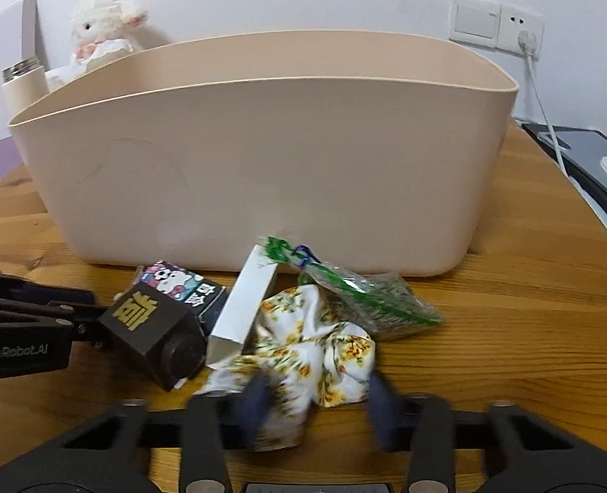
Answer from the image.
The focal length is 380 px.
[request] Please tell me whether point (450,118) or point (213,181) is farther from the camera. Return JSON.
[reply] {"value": "point (213,181)"}
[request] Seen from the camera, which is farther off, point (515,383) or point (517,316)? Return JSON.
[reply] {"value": "point (517,316)"}
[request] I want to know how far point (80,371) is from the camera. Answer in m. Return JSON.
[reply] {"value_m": 0.180}
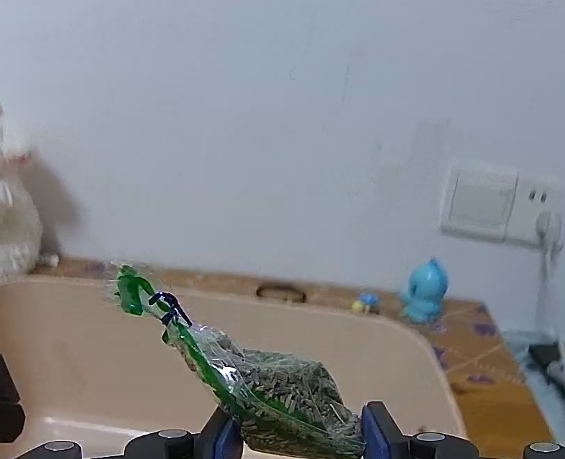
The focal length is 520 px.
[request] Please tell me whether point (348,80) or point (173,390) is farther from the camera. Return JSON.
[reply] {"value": "point (348,80)"}
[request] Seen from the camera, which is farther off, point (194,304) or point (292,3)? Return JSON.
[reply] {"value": "point (292,3)"}
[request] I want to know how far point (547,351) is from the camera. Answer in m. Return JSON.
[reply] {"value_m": 0.613}
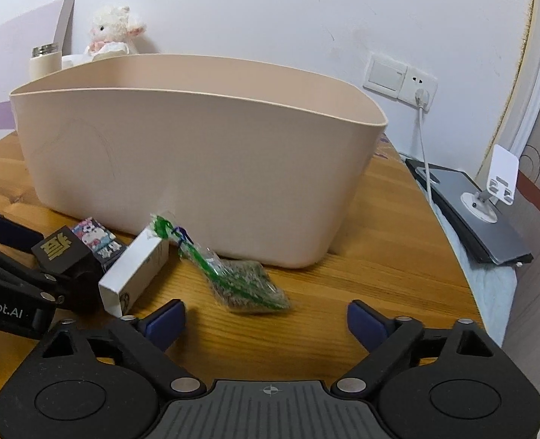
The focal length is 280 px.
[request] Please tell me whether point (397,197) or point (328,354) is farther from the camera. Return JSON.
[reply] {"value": "point (397,197)"}
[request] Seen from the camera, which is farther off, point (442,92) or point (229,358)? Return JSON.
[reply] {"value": "point (442,92)"}
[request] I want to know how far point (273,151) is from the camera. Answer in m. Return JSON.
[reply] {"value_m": 0.140}
